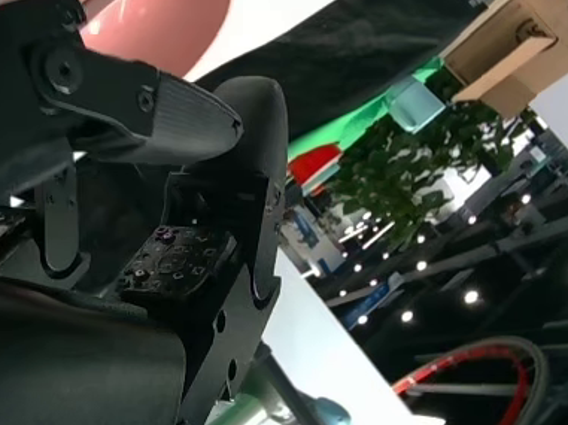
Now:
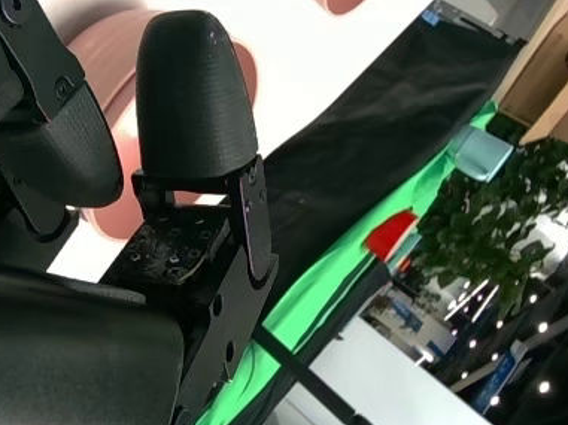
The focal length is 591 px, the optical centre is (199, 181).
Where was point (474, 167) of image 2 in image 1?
[405, 118]
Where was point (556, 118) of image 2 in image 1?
[491, 84]
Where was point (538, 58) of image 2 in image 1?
[493, 23]
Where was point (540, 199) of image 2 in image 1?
[454, 153]
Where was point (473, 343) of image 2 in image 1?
[358, 268]
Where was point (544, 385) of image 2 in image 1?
[408, 315]
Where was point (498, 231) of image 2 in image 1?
[408, 174]
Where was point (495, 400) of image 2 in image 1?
[363, 319]
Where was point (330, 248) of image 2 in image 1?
hidden
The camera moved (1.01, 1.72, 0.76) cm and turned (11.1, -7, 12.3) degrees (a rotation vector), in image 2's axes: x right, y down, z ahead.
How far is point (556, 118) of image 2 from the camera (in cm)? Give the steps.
In image 1: (491, 84)
Lens distortion: small
With the camera's turn undone = (491, 84) rotated by (-11.1, 7, -12.3) degrees = (561, 126)
Parallax in y = 126 - 118 = 8 px, too small to triangulate
Depth ~ 162.1 cm
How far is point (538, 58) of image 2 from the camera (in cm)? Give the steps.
In image 1: (493, 23)
Lens distortion: small
With the camera's turn undone = (493, 23) rotated by (-11.1, 7, -12.3) degrees = (543, 67)
Parallax in y = 67 - 58 = 9 px, too small to triangulate
Depth ~ 160.8 cm
